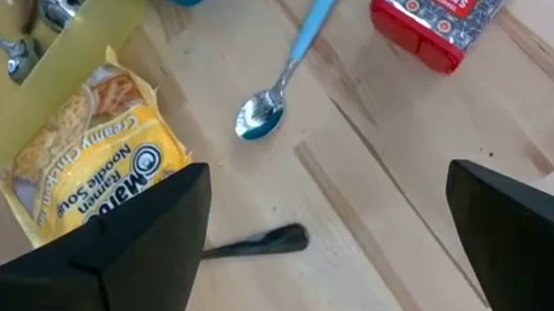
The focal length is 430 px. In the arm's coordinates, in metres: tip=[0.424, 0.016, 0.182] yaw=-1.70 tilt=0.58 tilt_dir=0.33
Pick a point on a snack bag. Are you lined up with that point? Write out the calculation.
Snack bag: pixel (105, 149)
Where the gripper would land: (391, 180)
Offset right in the image ≈ -0.188 m
Offset up in the image ≈ 0.020 m
Image right, in the arm's axes = (cos(yaw), sin(yaw)) = (cos(-1.70), sin(-1.70)) = (-0.129, -0.992)
Image up, in the arm's axes = (-sin(yaw), cos(yaw)) = (0.992, -0.129)
Move = offset right × image right + offset up × image up = -0.188 × (-0.129, -0.992) + 0.020 × (0.992, -0.129) = (0.044, 0.184) m
Goal = tip + move = (0.424, 0.016) + (0.044, 0.184) = (0.468, 0.200) m
Length of the move = √(0.044² + 0.184²) = 0.189 m
Lined up (within 0.02 m)? 0.189 ≥ 0.02, so no
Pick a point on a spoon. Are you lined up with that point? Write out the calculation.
Spoon: pixel (258, 116)
Where the gripper would land: (391, 180)
Offset right in the image ≈ -0.088 m
Offset up in the image ≈ 0.044 m
Image right, in the arm's axes = (cos(yaw), sin(yaw)) = (cos(-1.70), sin(-1.70)) = (-0.129, -0.992)
Image up, in the arm's axes = (-sin(yaw), cos(yaw)) = (0.992, -0.129)
Move = offset right × image right + offset up × image up = -0.088 × (-0.129, -0.992) + 0.044 × (0.992, -0.129) = (0.055, 0.082) m
Goal = tip + move = (0.424, 0.016) + (0.055, 0.082) = (0.479, 0.098) m
Length of the move = √(0.055² + 0.082²) = 0.099 m
Lined up (within 0.02 m)? 0.099 ≥ 0.02, so no
